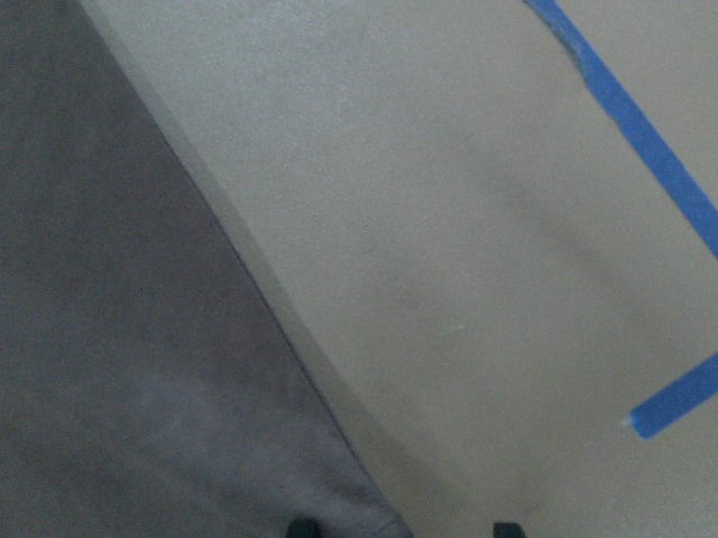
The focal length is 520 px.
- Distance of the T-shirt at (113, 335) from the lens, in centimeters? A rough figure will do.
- Looks like 18 cm.
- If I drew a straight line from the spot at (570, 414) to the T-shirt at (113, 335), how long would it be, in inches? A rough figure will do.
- Roughly 6 in in a straight line.
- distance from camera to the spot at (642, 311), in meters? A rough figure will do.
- About 0.17 m.
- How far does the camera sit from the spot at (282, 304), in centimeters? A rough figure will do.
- It's 18 cm away.
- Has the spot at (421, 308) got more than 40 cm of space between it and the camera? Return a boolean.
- false
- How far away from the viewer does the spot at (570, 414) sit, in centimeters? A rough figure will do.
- Its depth is about 17 cm.
